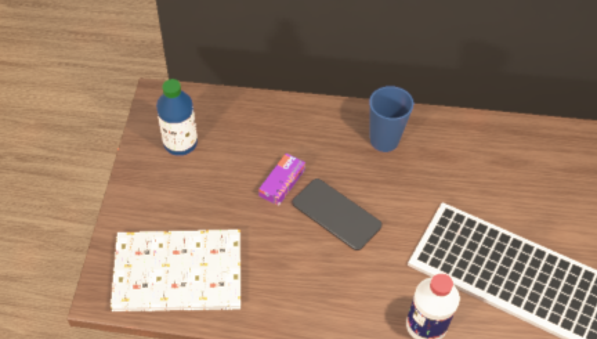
Question: Is the bottle located at (176, 119) more than 2 metres from where the picture was taken?
Answer: No

Question: Which is further off, pixel (436, 291) or the cup located at (389, 107)?
Answer: The cup located at (389, 107)

Question: Please report the distance between the lens and the phone located at (337, 213).
Answer: 1.34 metres

Question: So how far is the cup located at (389, 107) from the bottle located at (176, 119)?
Answer: 0.37 metres

Question: Length of the straight line joining pixel (539, 248) and pixel (91, 331)?
Answer: 1.18 metres

